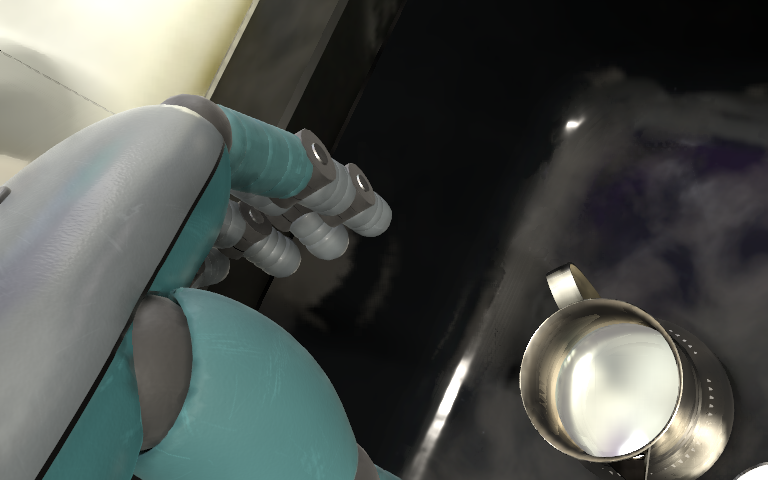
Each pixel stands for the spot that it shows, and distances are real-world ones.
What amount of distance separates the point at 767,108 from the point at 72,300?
418mm

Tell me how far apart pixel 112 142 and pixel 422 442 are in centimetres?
37.6

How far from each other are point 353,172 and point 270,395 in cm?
11.1

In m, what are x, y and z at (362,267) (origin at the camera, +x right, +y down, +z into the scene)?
(-0.012, 0.015, 0.391)

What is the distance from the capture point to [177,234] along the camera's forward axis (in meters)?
0.11

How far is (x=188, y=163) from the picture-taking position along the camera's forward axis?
11.8cm

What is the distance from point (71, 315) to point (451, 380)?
39.0 centimetres

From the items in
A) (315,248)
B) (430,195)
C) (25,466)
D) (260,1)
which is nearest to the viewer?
(25,466)

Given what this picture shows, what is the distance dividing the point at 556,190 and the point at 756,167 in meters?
0.12

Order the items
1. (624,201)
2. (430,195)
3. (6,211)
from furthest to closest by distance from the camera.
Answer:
(624,201), (430,195), (6,211)

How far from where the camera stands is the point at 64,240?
0.303ft

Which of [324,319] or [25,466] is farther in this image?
[324,319]

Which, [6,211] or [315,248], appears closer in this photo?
[6,211]

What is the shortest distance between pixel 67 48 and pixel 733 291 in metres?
0.36

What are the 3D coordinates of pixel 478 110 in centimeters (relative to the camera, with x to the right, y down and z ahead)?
(5.8, -7.9, 42.6)

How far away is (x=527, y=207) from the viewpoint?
18.39 inches

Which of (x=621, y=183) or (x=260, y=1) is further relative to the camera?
(x=621, y=183)

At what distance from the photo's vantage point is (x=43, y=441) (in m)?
0.07

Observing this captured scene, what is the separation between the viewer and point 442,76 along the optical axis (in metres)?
0.40

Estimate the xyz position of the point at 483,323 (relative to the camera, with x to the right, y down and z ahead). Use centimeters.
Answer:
(6.6, 5.5, 46.0)

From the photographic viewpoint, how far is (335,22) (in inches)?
13.31

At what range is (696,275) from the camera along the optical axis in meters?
0.40

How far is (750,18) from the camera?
364 mm
